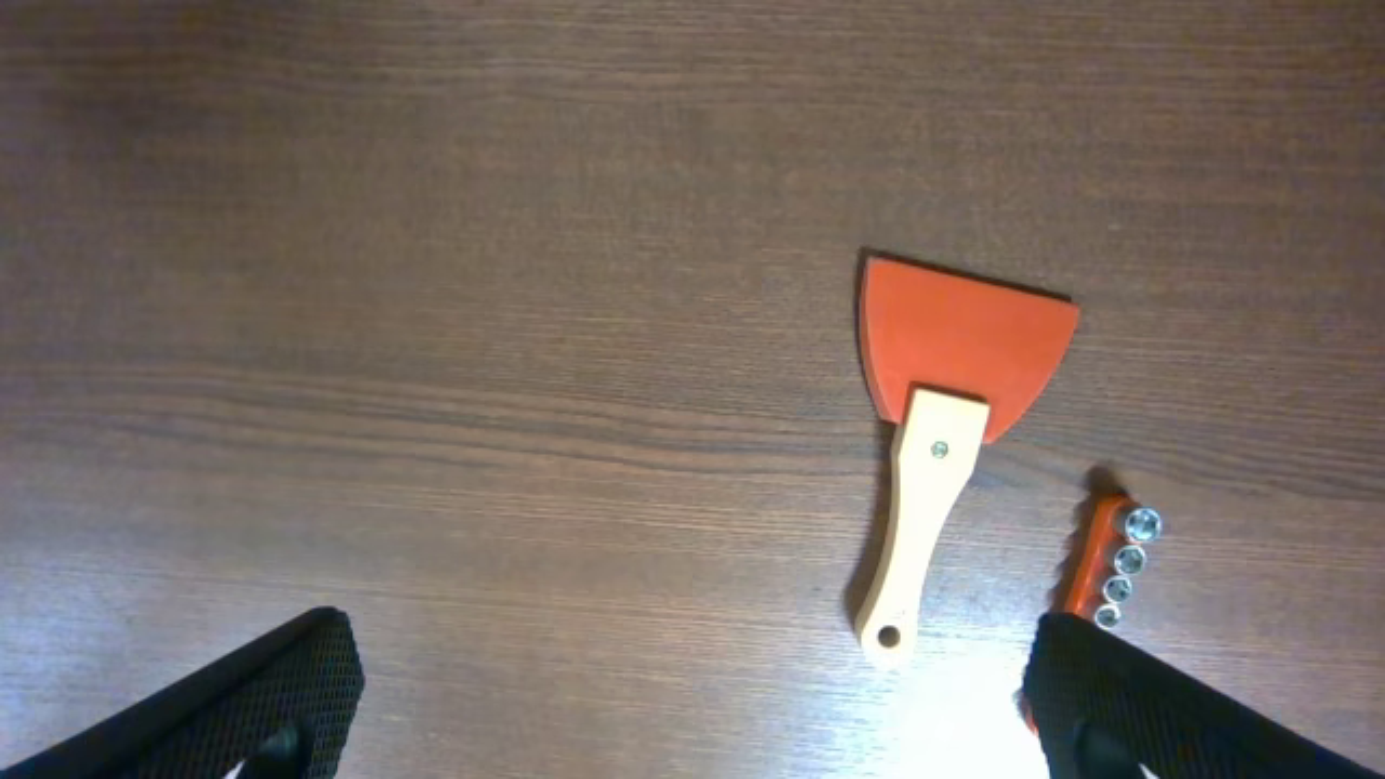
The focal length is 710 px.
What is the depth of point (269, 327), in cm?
33.6
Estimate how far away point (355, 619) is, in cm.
34.5
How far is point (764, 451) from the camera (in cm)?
33.1
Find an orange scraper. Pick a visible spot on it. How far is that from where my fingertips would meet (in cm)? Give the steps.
Where the fingertips would meet: pixel (684, 645), depth: about 9.5 cm
Orange scraper: pixel (964, 336), depth: about 31.5 cm
Forward = object depth - fingertip depth = 31.5 - 9.5 = 22.0 cm
Right of the fingertips: about 12.5 cm
Down from the fingertips: about -5.8 cm
Straight-line distance = sqrt(forward^2 + right^2 + down^2) = sqrt(22.0^2 + 12.5^2 + (-5.8)^2) = 26.0 cm
